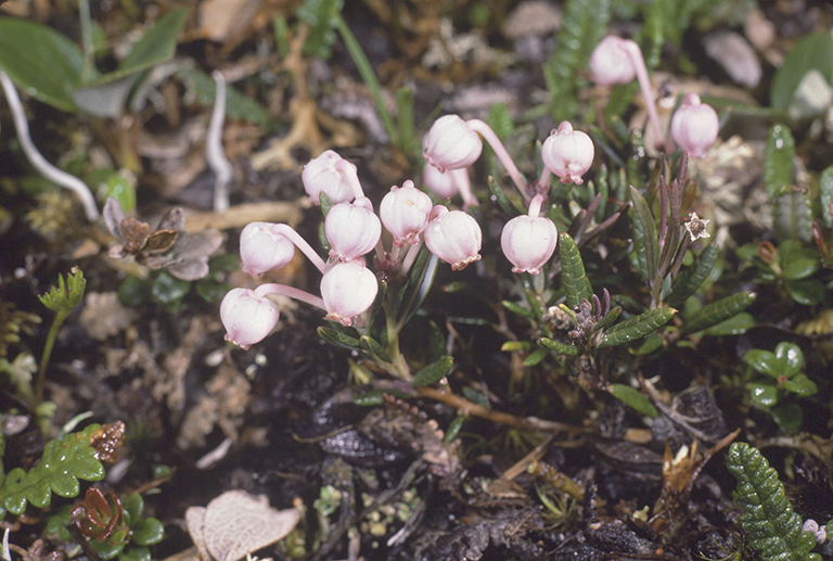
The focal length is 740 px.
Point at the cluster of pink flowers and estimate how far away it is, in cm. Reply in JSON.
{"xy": [424, 215], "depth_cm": 6.9}
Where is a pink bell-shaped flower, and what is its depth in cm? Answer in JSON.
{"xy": [529, 240], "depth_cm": 6.9}
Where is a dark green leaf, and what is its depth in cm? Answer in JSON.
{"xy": [573, 272], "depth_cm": 7.2}
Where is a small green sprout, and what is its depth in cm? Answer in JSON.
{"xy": [780, 382], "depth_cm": 8.1}
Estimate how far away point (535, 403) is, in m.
0.093
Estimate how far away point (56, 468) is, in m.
0.079
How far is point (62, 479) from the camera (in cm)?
7.8
